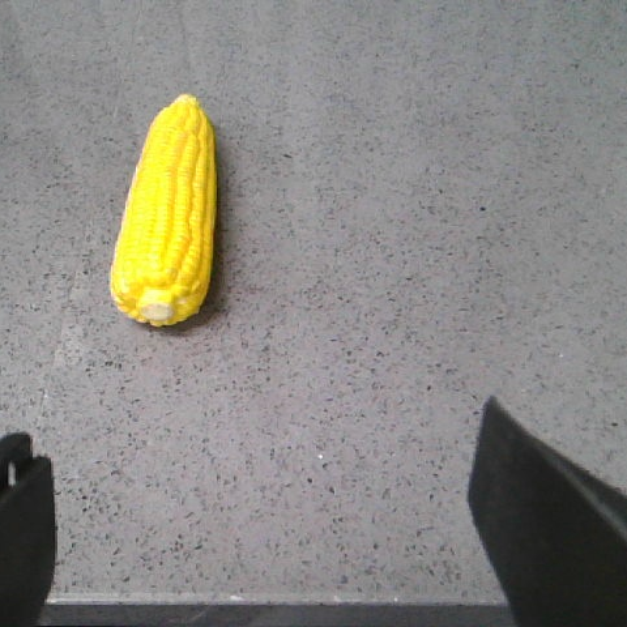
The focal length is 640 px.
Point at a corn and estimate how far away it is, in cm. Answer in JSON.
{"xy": [169, 216], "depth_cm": 33.0}
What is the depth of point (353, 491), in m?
0.28
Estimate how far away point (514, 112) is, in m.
0.44
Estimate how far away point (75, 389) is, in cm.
31.9
